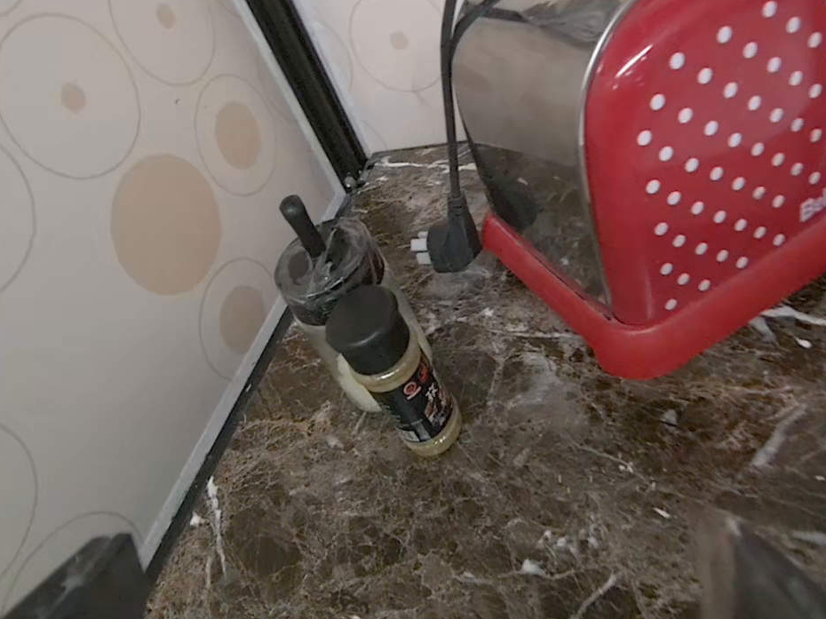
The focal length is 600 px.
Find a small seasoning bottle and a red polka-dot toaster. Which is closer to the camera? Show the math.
Small seasoning bottle: pixel (369, 331), depth ≈ 29.9 cm
Red polka-dot toaster: pixel (712, 113), depth ≈ 26.5 cm
Comparison: 26.5 < 29.9
Answer: red polka-dot toaster
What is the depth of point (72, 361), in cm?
40.1
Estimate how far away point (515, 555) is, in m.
0.303
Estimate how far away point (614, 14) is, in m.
0.252
